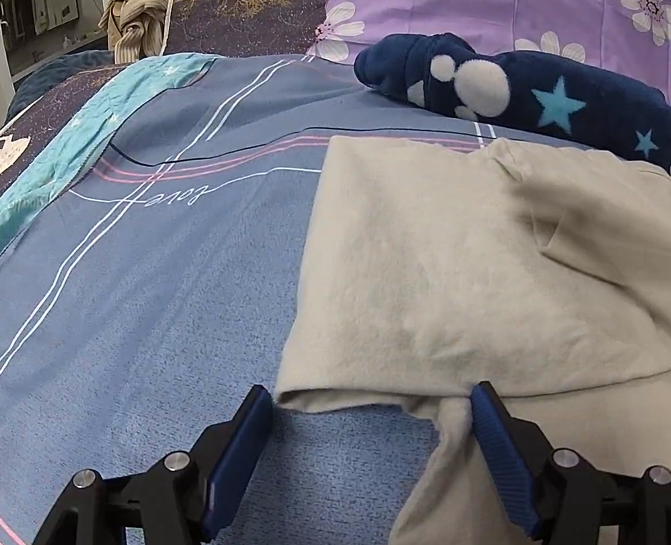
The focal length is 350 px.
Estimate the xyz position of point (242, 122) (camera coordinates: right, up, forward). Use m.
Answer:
(-0.110, 0.174, 0.376)

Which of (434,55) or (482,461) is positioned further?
(434,55)

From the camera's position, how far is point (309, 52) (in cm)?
71.9

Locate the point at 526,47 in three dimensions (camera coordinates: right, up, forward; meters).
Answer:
(0.438, 0.560, 0.636)

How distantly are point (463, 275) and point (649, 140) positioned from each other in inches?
10.84

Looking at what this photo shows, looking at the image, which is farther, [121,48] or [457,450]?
[121,48]

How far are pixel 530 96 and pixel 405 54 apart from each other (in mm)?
140

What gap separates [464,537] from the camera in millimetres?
73

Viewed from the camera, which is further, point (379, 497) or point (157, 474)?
point (379, 497)

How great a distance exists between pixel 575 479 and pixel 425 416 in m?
0.056

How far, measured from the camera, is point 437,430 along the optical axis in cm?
10.1

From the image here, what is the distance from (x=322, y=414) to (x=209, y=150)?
0.304 m

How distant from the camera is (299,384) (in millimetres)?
109

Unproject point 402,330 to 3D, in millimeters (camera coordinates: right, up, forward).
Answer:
(22, -20, 117)

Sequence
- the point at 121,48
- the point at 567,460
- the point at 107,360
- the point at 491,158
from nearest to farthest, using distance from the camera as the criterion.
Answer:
the point at 567,460 < the point at 107,360 < the point at 491,158 < the point at 121,48

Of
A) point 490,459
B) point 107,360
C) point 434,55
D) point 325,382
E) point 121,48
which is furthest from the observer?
point 121,48

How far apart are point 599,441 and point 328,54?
2.792 feet

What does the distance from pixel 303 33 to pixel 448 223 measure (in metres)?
0.831

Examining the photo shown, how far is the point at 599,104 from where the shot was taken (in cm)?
23.1

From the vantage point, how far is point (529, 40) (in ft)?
2.059

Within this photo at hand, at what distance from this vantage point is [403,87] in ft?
1.157

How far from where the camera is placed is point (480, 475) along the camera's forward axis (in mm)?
87

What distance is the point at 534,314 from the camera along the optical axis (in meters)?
0.117
